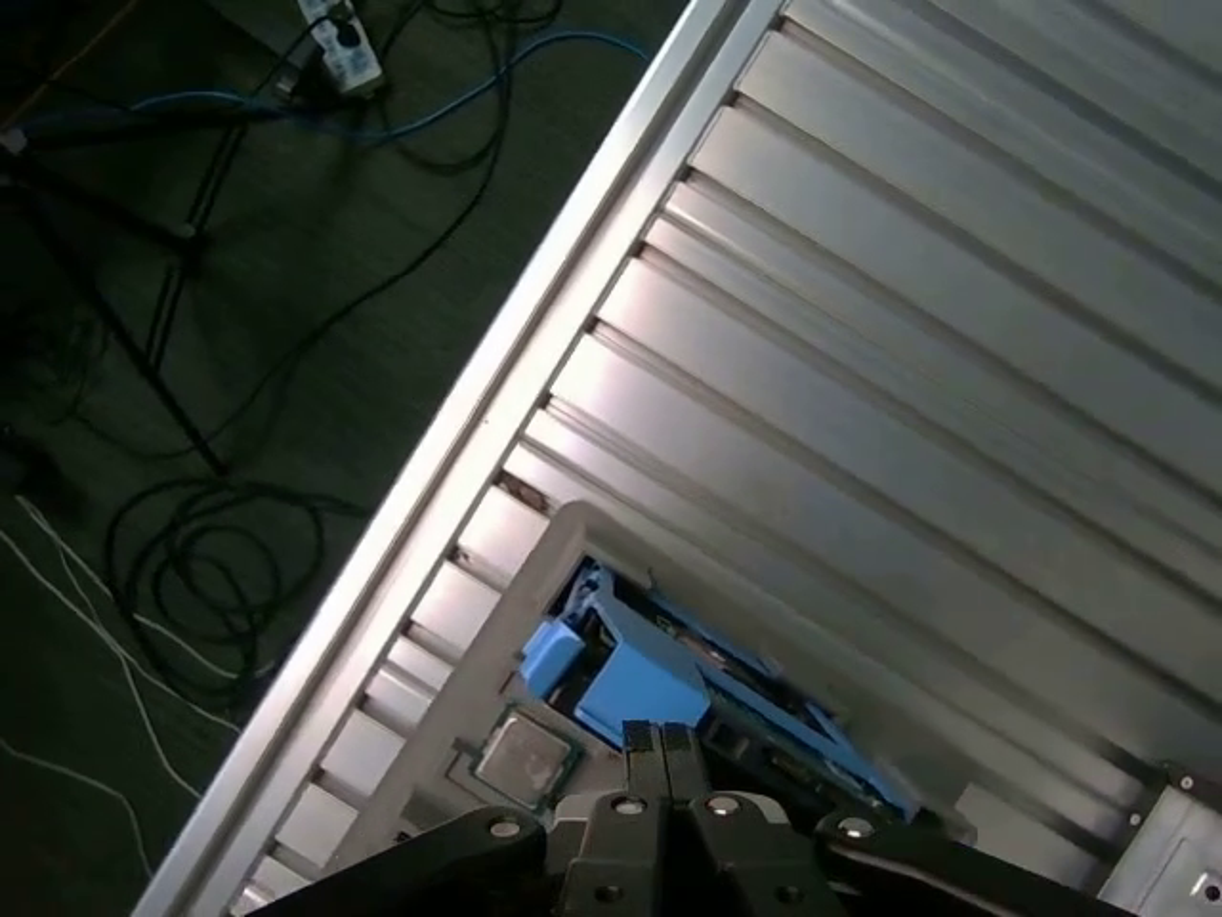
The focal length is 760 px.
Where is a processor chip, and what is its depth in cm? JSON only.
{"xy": [527, 759], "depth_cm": 32.0}
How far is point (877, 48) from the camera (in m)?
0.336
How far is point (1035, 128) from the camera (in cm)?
33.6
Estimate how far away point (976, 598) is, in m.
0.337
